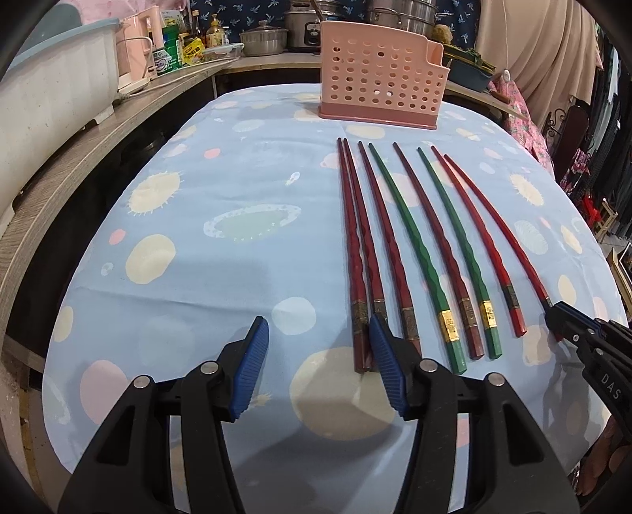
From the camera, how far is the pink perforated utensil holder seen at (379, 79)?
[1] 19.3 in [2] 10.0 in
[2]
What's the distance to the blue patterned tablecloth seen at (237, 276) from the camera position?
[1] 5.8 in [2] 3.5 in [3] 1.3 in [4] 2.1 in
[1]
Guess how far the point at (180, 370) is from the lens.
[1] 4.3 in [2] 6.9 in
[1]
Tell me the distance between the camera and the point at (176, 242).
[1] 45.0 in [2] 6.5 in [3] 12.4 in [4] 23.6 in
[2]
